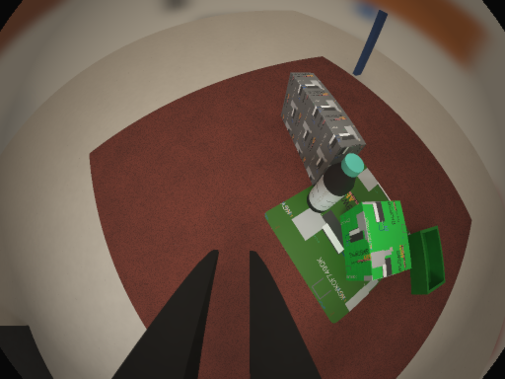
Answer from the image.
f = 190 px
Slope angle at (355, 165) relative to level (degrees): 1
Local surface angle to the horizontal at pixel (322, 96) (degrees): 0
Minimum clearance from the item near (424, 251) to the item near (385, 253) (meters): 0.09
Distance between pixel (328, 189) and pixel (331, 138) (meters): 0.08
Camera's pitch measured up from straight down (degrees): 24
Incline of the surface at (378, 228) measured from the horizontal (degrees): 0
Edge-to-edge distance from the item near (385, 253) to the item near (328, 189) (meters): 0.03
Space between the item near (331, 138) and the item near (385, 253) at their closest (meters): 0.07
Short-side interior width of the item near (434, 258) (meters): 0.07
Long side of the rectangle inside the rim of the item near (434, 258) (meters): 0.13
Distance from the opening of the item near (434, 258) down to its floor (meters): 0.04
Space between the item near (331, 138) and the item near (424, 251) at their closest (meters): 0.23
